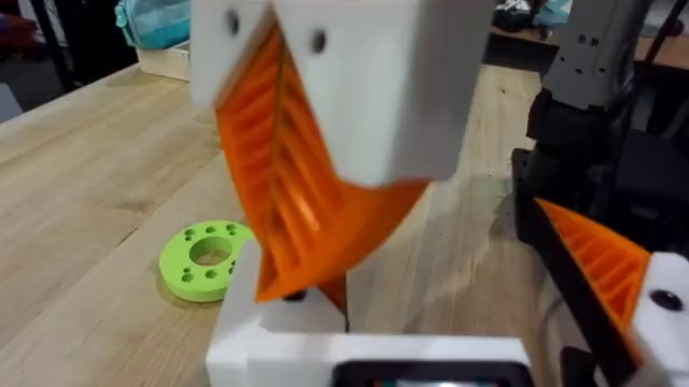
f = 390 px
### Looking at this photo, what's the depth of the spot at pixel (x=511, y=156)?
Approximately 0.560 meters.

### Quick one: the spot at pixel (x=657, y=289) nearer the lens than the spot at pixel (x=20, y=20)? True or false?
true

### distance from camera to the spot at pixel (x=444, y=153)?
The spot at pixel (x=444, y=153) sits about 0.095 meters away.

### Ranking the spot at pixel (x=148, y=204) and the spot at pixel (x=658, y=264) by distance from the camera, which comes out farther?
The spot at pixel (x=148, y=204) is deeper.

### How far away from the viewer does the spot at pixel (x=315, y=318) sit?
0.147 meters, roughly.

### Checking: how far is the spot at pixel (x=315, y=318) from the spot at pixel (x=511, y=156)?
Straight line: 0.495 meters.

